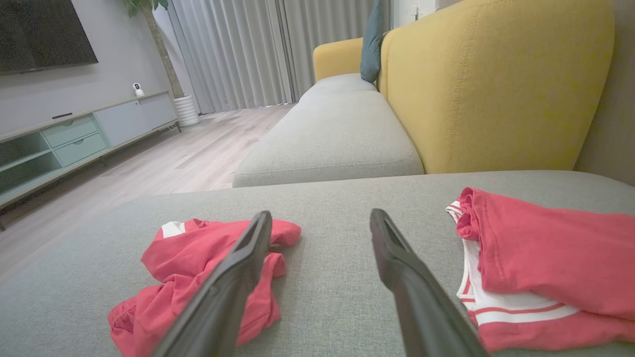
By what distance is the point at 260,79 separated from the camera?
3625 mm

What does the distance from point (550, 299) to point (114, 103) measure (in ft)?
9.853

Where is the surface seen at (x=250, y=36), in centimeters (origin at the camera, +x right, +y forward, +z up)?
(-93.0, 334.6, 225.6)

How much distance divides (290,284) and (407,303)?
22.4 cm

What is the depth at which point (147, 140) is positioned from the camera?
290.9 centimetres

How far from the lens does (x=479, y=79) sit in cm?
46.5

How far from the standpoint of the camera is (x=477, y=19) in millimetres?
441

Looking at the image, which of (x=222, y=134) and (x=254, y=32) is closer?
(x=222, y=134)

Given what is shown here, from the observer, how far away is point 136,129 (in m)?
2.394

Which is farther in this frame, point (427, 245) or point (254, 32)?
point (254, 32)

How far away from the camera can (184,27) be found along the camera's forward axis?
338.7 cm

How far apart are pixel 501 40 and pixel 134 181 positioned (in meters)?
2.161

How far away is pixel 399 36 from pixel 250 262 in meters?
1.377

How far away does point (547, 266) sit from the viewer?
212 millimetres

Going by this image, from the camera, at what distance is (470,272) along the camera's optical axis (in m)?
0.247

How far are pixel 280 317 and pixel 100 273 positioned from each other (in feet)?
0.985

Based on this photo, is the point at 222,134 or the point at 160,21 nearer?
the point at 222,134

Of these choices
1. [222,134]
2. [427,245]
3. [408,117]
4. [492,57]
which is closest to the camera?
[427,245]

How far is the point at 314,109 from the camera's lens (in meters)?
1.173

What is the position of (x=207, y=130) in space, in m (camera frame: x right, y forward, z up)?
(-1.331, 2.927, 0.826)

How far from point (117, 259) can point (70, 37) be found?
293.9 cm

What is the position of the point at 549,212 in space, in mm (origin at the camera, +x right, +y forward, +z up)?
(264, 269, -16)

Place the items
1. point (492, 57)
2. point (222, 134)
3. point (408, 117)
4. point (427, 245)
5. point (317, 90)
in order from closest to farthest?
point (427, 245) → point (492, 57) → point (408, 117) → point (317, 90) → point (222, 134)
